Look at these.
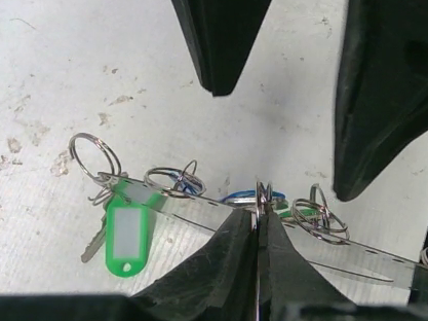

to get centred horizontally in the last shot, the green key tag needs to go right.
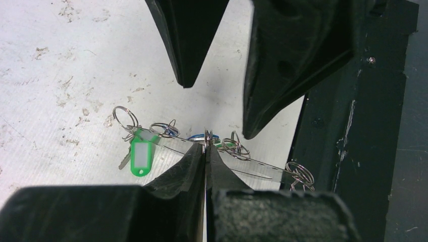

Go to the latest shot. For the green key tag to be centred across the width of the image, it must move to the right.
